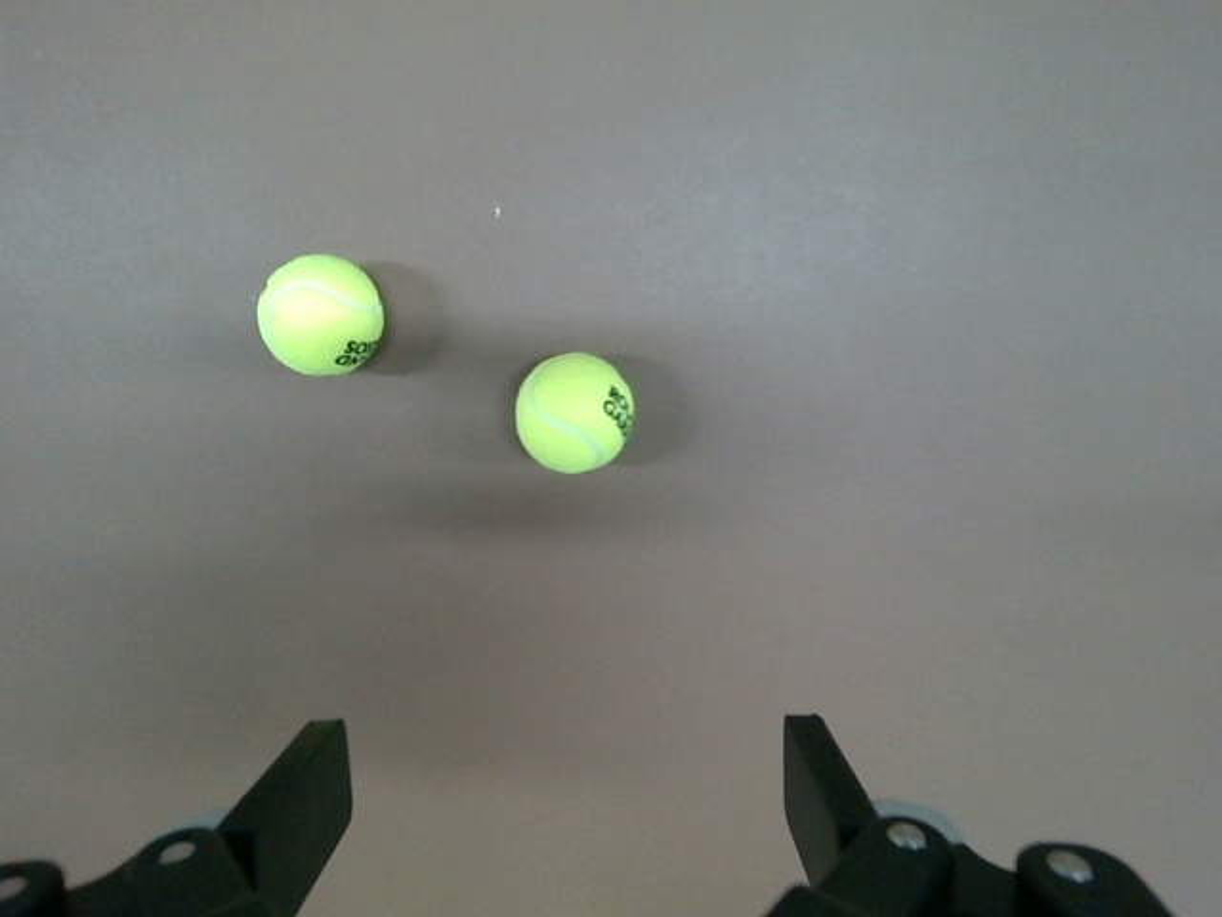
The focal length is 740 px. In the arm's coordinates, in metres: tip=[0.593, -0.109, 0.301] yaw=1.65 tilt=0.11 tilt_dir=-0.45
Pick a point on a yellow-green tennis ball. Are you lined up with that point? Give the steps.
Yellow-green tennis ball: at (319, 306)
Where the gripper would land: (621, 451)
Offset right in the picture ≈ -0.159 m
Offset up in the picture ≈ 0.092 m
Picture right, in the arm's axes = (cos(yaw), sin(yaw)) = (cos(1.65), sin(1.65)) = (-0.079, 0.997)
Picture up, in the arm's axes = (-sin(yaw), cos(yaw)) = (-0.997, -0.079)
Move = offset right · picture right + offset up · picture up = -0.159 · (-0.079, 0.997) + 0.092 · (-0.997, -0.079) = (-0.079, -0.166) m
New position = tip + move = (0.593, -0.109) + (-0.079, -0.166) = (0.514, -0.275) m
Distance to move = √((-0.079)² + (-0.166)²) = 0.184 m
Lined up (within 0.02 m)? 0.184 ≥ 0.02, so no
